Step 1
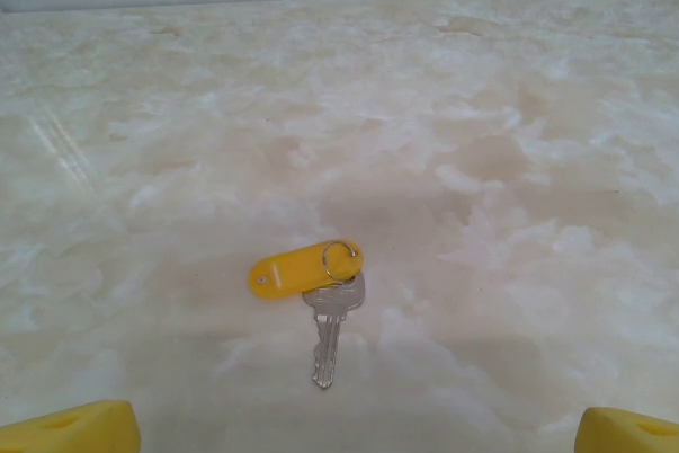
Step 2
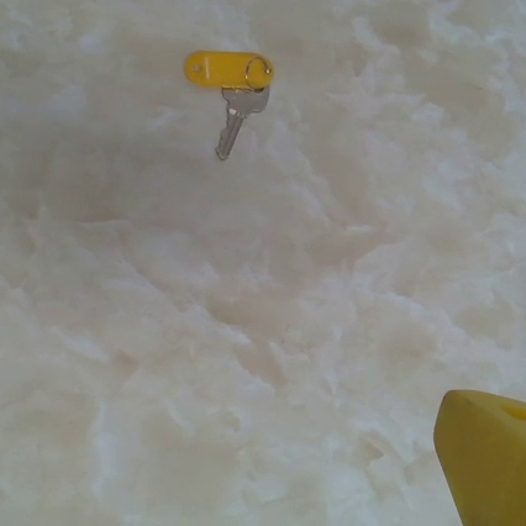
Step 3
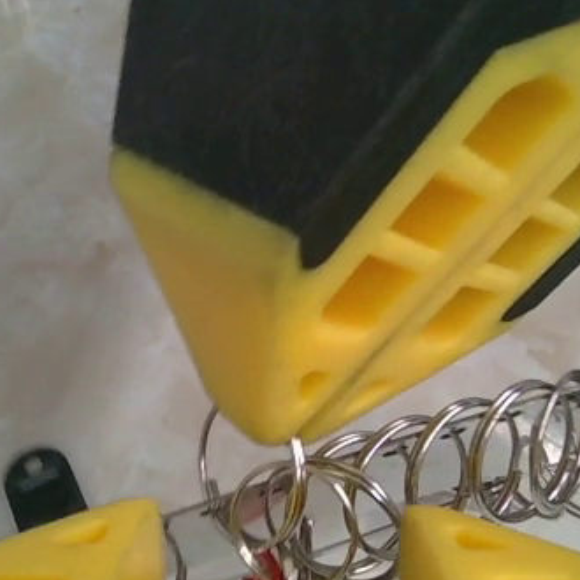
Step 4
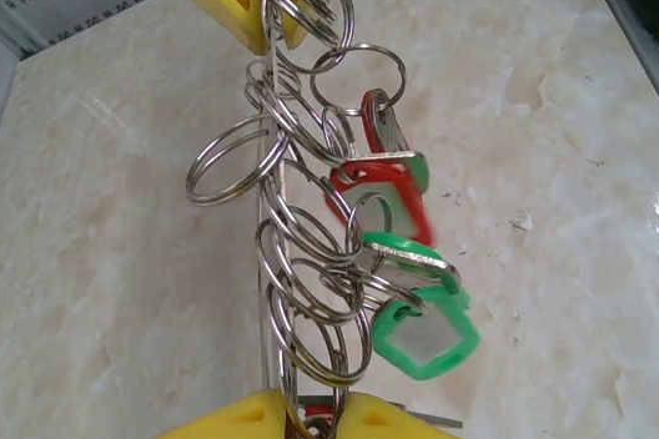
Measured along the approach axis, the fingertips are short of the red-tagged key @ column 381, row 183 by 0.038 metres.
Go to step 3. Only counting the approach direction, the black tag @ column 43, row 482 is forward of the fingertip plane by 0.109 metres.
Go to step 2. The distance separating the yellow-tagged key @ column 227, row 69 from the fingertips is 0.211 metres.
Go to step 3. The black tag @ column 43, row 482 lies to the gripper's left.
